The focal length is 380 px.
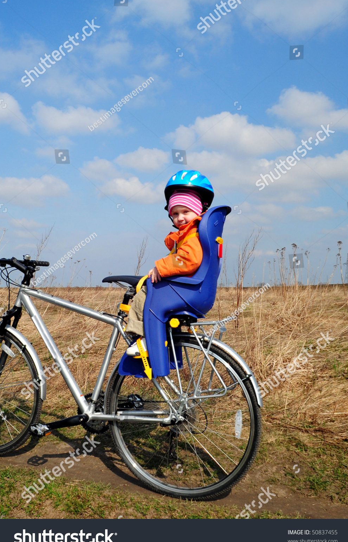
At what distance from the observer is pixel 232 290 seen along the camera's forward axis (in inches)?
262

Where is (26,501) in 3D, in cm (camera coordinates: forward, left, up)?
(240, 92, -144)

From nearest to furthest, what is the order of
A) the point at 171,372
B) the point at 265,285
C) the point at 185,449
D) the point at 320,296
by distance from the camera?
the point at 185,449
the point at 171,372
the point at 265,285
the point at 320,296

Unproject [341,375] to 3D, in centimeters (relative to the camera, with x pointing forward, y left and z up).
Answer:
(405, -178, -111)

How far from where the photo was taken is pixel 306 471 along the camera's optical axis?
275 centimetres

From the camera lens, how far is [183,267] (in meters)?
2.36

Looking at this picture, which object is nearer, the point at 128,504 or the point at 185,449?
the point at 128,504

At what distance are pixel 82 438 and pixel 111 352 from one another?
1085mm

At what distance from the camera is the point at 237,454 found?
2.91 metres

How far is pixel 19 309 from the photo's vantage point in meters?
3.14

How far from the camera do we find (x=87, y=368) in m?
4.67

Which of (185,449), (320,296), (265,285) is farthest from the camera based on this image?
(320,296)

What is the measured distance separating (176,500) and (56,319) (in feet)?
14.3

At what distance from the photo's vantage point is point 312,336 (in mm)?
5207

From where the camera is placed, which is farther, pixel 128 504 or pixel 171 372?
pixel 171 372

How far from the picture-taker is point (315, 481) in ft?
8.59

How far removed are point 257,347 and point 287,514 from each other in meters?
2.12

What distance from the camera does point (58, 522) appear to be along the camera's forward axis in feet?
7.24

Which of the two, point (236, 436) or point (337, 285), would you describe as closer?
point (236, 436)

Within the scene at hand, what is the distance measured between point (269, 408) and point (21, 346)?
2.32 metres

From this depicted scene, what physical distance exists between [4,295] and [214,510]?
549 cm

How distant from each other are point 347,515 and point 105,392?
1723mm

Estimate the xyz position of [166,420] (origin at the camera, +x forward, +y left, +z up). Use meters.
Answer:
(2.48, 0.05, -0.97)
